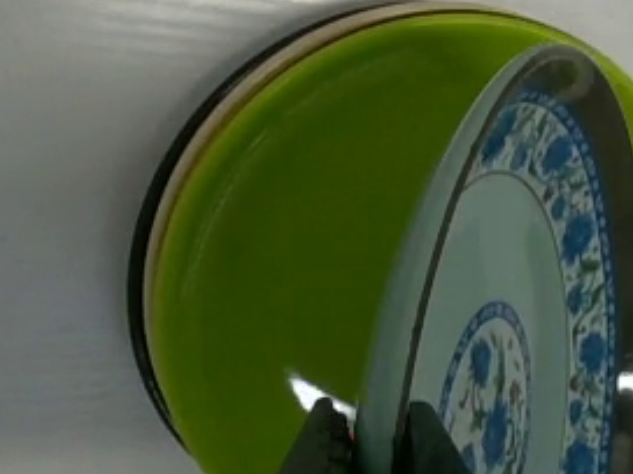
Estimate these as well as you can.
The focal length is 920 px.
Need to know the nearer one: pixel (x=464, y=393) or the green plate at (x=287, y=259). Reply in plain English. Of the two, pixel (x=464, y=393) and the green plate at (x=287, y=259), the one nearest the camera is pixel (x=464, y=393).
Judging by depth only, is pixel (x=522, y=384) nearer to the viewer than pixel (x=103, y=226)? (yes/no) yes
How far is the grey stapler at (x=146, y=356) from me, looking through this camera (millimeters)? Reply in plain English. I don't see a grey stapler.
